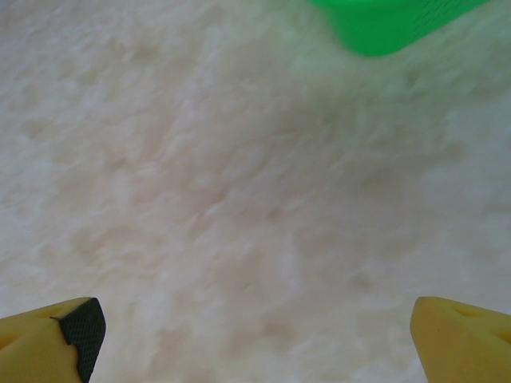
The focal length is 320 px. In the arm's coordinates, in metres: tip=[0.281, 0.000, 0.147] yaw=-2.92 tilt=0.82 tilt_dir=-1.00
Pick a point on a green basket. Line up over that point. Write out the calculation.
Green basket: pixel (373, 27)
Going straight down, the gripper lands at: (324, 303)
Gap right in the image ~ 0.051 m
Gap up in the image ~ 0.173 m
Image right, in the arm's axes = (cos(yaw), sin(yaw)) = (cos(-2.92), sin(-2.92)) = (-0.976, -0.220)
Image up, in the arm's axes = (-sin(yaw), cos(yaw)) = (0.220, -0.976)
Move = gap right * image right + gap up * image up = 0.051 * (-0.976, -0.220) + 0.173 * (0.220, -0.976) = (-0.012, -0.180) m
New position = tip + move = (0.281, 0.000) + (-0.012, -0.180) = (0.269, -0.180) m
Length of the move = sqrt((-0.012)**2 + (-0.180)**2) = 0.180 m
Lined up already (within 0.02 m)? 0.180 >= 0.02, so no
